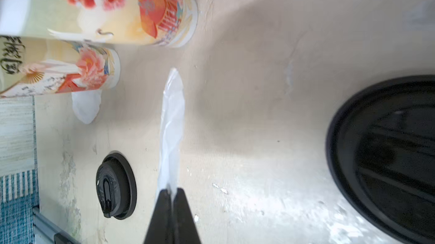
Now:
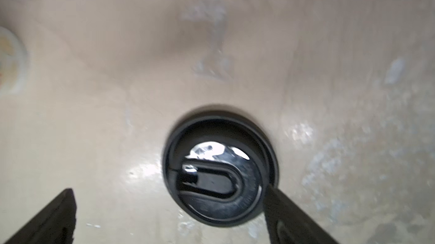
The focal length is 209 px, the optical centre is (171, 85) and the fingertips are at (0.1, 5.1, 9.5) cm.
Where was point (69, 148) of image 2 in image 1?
[214, 102]
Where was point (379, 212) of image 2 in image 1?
out of view
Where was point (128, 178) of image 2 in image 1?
[273, 146]
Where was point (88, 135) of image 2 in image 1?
[237, 91]
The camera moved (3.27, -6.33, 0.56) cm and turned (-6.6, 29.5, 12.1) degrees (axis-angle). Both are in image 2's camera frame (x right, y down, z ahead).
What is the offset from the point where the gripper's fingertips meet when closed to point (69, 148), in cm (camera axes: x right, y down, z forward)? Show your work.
Same point in image 1: (214, 102)
Lens distortion: small
With the camera's turn undone = (214, 102) rotated by (6.6, -29.5, -12.1) degrees = (104, 80)
Parallax in y = 80 − 148 = -68 px
Pixels from centre = 80 − 85 = -5 px
Depth = (focal length × move down − pixels from centre × move ahead) / parallax = (209 × (-6.33) − (-5) × 0.56) / (-68) = (-1322.97 − (-2.8)) / (-68) = -1320.17 / (-68) = 19.4 cm
Right of the camera ≈ -9.5 cm
Down from the camera ≈ 5.5 cm
From the fingertips = (right, down, depth) − fingertips = (-9.5, 5.5, 19.4) − (0.1, 5.1, 9.5) = (-9.6, 0.4, 9.9) cm
Between the fingers? no
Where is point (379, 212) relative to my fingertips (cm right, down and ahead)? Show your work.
Same point in image 1: out of view, so can't triangulate
Depth by eye ≈ 15.1 cm
Right of the camera ≈ 15.1 cm
Down from the camera ≈ 8.6 cm
From the fingertips = (right, down, depth) − fingertips = (15.1, 8.6, 15.1) − (0.1, 5.1, 9.5) = (15.0, 3.5, 5.6) cm
Between the fingers? no
